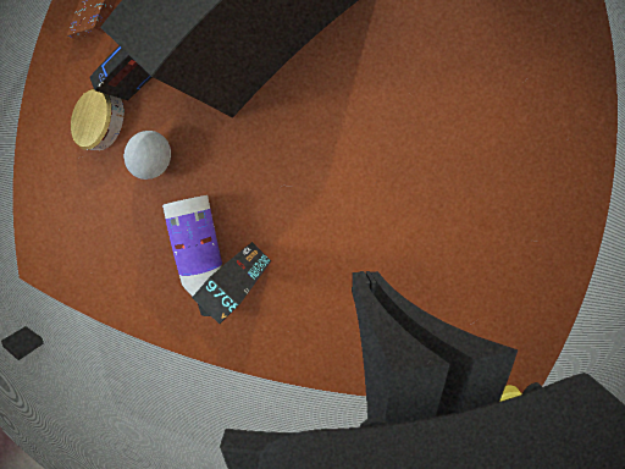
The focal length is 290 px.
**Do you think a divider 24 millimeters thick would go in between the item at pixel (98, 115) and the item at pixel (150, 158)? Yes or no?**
Yes

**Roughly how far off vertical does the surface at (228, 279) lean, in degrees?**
Approximately 0 degrees

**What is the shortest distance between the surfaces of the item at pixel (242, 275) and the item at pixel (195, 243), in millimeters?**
Approximately 12 millimeters

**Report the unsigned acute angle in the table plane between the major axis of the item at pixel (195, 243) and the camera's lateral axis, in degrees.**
Approximately 80 degrees

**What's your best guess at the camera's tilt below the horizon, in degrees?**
Approximately 78 degrees

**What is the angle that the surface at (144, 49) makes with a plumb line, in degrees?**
Approximately 90 degrees

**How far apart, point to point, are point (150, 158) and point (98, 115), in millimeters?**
Approximately 121 millimeters

